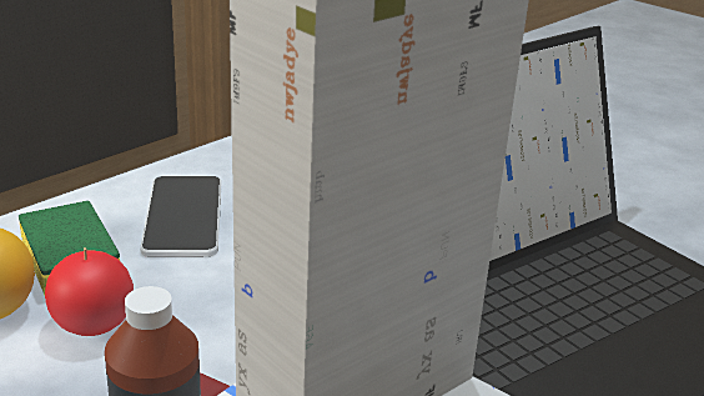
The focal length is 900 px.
Q1. Quick one: depth of the phone @ (182, 217)? Answer in cm. Roughly is fine. Tell me briefly.
A1. Roughly 90 cm from the viewpoint.

Q2. Tell me if the box @ (367, 161) is beyond 37 cm from the camera. Answer yes or no.
A2. no

Q3. In terms of depth, which comes first from the camera: point (557, 89) or point (145, 9)? Tell me briefly.
A3. Looks like point (557, 89).

